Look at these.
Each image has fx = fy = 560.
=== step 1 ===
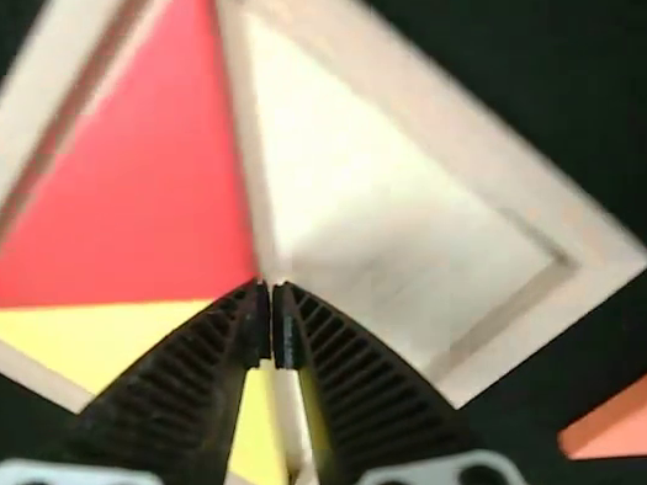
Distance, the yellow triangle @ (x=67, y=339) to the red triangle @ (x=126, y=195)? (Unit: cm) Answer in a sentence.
From the yellow triangle @ (x=67, y=339) to the red triangle @ (x=126, y=195) it is 4.6 cm.

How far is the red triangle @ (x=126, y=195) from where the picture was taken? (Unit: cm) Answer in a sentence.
Measured from the camera, the red triangle @ (x=126, y=195) is 12.1 cm away.

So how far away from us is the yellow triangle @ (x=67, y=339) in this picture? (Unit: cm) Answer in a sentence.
Measured from the camera, the yellow triangle @ (x=67, y=339) is 14.2 cm away.

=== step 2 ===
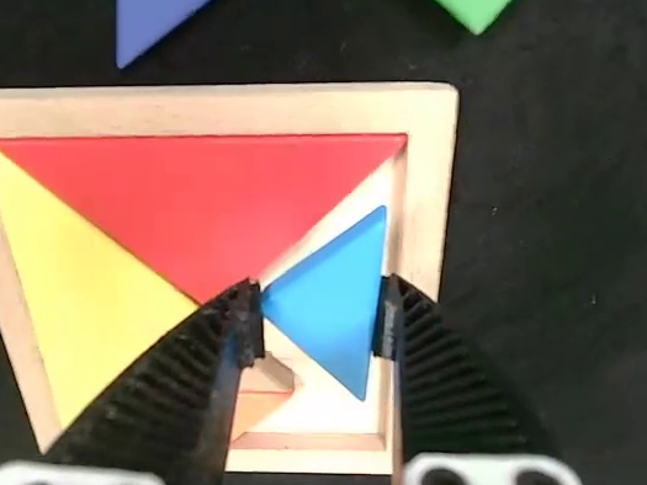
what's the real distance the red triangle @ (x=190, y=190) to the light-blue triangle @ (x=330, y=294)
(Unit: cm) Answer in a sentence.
distance from the red triangle @ (x=190, y=190) to the light-blue triangle @ (x=330, y=294) is roughly 4.3 cm

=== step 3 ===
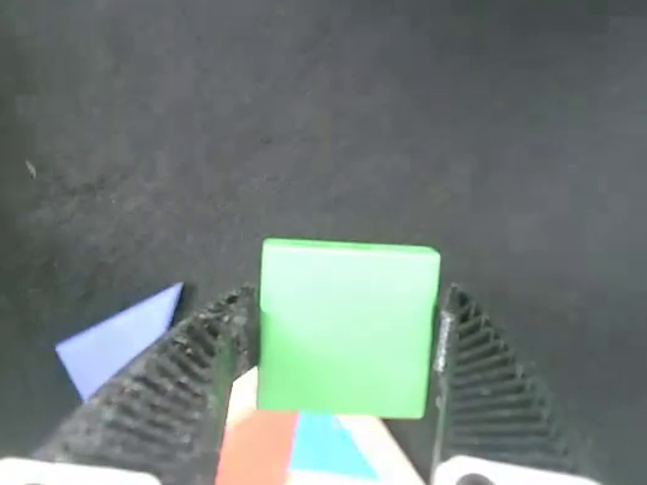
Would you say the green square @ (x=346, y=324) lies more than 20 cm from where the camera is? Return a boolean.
false

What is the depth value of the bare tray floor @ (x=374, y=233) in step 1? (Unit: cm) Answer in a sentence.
Seen from the camera, the bare tray floor @ (x=374, y=233) in step 1 lies at a depth of 13.0 cm.

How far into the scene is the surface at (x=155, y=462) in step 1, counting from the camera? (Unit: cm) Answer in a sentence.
Measured from the camera, the surface at (x=155, y=462) in step 1 is 8.1 cm away.

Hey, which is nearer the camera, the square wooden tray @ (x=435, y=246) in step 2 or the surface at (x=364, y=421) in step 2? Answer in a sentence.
Checking the square wooden tray @ (x=435, y=246) in step 2 against the surface at (x=364, y=421) in step 2, the one with less depth is the square wooden tray @ (x=435, y=246) in step 2.

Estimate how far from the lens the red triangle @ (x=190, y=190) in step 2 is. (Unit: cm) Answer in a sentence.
The depth of the red triangle @ (x=190, y=190) in step 2 is 13.6 cm.

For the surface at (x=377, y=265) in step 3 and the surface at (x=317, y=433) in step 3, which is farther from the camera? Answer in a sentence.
Comparing the surface at (x=377, y=265) in step 3 with the surface at (x=317, y=433) in step 3, the object at greater depth is the surface at (x=317, y=433) in step 3.

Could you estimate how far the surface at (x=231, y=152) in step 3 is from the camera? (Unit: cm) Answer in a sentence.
The z-distance from the camera to the surface at (x=231, y=152) in step 3 is 20.5 cm.

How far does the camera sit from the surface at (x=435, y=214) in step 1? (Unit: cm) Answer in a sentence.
Along the camera's viewing axis, the surface at (x=435, y=214) in step 1 is 12.7 cm out.

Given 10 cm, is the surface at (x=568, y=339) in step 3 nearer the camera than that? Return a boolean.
false

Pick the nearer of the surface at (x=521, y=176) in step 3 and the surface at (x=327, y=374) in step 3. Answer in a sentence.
For the surface at (x=521, y=176) in step 3 versus the surface at (x=327, y=374) in step 3, closer to the camera is the surface at (x=327, y=374) in step 3.

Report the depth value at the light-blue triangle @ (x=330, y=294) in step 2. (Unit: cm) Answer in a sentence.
The camera sees the light-blue triangle @ (x=330, y=294) in step 2 at a depth of 12.7 cm.

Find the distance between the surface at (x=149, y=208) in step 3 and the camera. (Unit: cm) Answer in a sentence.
The scene depth at the surface at (x=149, y=208) in step 3 is 20.3 cm.

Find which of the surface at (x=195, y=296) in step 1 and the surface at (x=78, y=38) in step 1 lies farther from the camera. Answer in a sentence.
Between the surface at (x=195, y=296) in step 1 and the surface at (x=78, y=38) in step 1, the one lying at greater depth is the surface at (x=195, y=296) in step 1.

